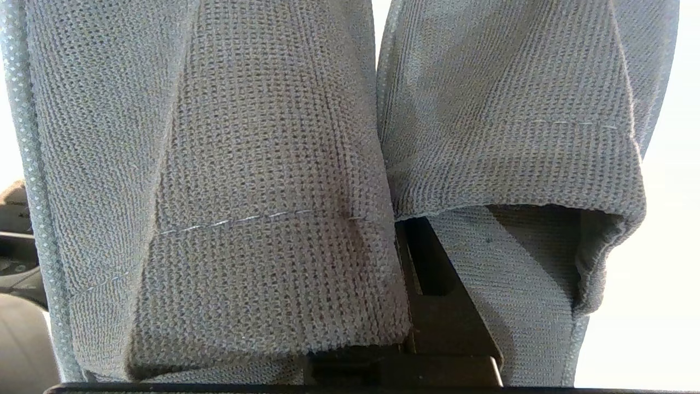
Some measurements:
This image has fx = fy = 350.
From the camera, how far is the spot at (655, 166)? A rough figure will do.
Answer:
46 centimeters
